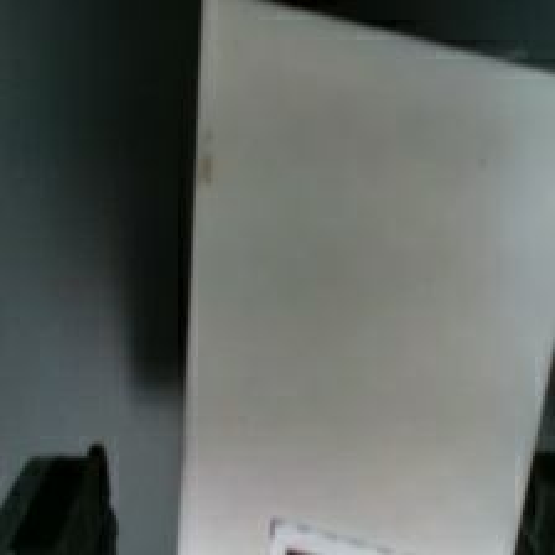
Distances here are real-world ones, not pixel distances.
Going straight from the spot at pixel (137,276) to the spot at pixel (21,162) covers 0.031 m.
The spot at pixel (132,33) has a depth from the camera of 0.089 m.
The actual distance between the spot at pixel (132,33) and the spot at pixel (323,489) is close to 0.070 m.
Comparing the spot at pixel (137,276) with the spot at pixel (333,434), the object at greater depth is the spot at pixel (137,276).
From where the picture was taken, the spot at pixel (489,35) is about 0.086 m away.
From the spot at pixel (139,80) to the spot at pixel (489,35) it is 0.078 m.
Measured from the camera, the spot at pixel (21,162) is 0.095 m away.
